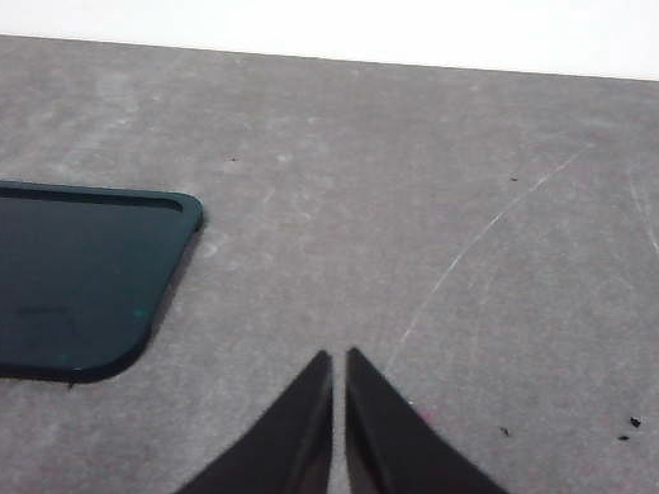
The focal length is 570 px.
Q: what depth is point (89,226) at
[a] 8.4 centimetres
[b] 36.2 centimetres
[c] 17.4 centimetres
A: [b] 36.2 centimetres
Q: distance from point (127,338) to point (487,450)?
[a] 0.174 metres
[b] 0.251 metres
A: [a] 0.174 metres
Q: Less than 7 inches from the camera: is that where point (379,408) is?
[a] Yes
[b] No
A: [a] Yes
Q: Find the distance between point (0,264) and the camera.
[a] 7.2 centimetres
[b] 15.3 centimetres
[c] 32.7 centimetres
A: [c] 32.7 centimetres
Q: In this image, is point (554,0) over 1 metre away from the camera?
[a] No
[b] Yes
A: [a] No
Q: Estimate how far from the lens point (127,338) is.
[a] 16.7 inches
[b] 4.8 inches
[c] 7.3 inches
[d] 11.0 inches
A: [d] 11.0 inches
